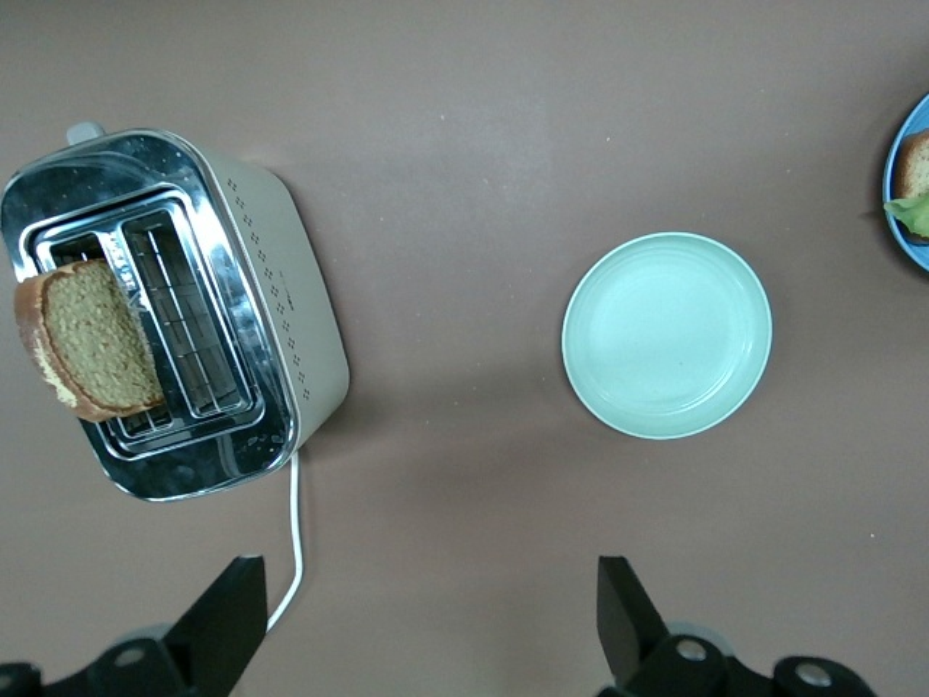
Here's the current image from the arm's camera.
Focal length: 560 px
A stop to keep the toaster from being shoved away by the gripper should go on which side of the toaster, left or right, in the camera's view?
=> left
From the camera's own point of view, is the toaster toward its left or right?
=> left
